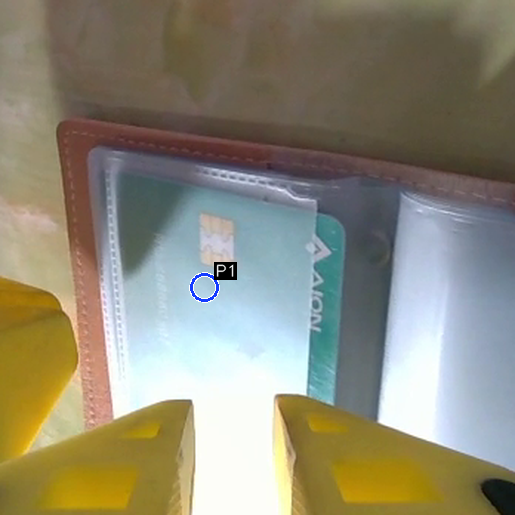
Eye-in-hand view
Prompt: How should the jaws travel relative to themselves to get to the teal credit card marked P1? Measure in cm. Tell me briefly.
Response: Looks like 1 cm left, 0 cm up and 4 cm forward.

